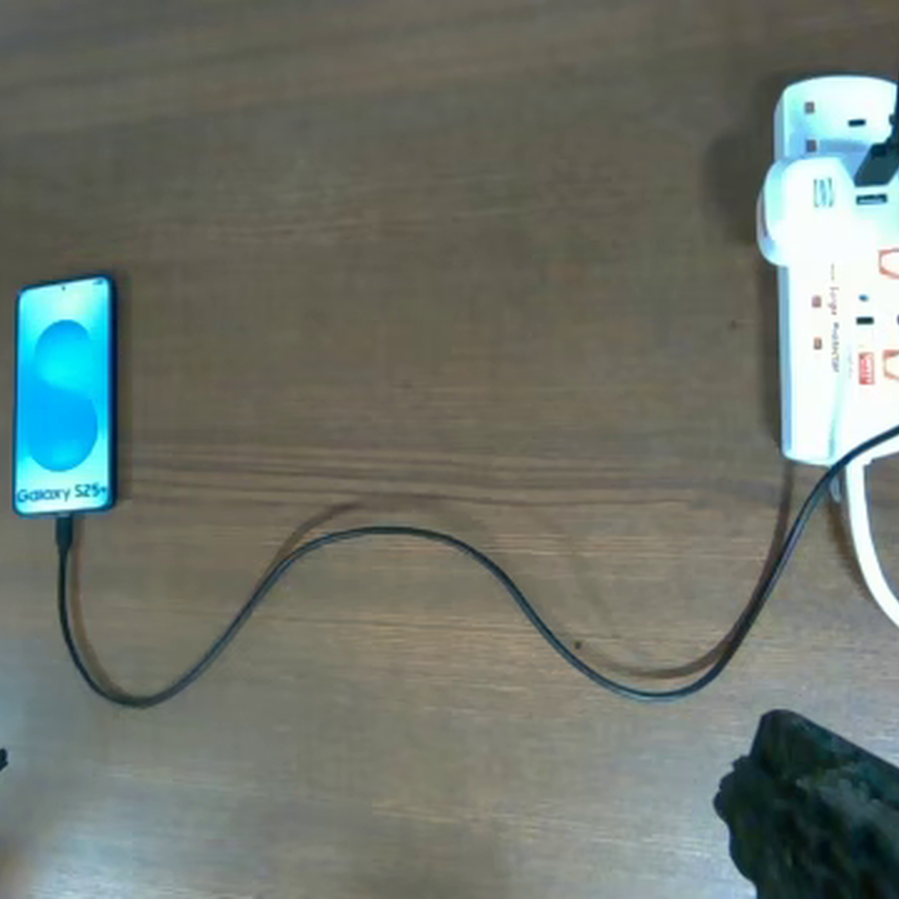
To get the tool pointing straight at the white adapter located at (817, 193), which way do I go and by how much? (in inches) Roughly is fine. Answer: right 9 in, up 1 in
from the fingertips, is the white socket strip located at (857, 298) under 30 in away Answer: yes
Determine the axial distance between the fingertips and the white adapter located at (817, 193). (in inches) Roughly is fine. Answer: 13 in
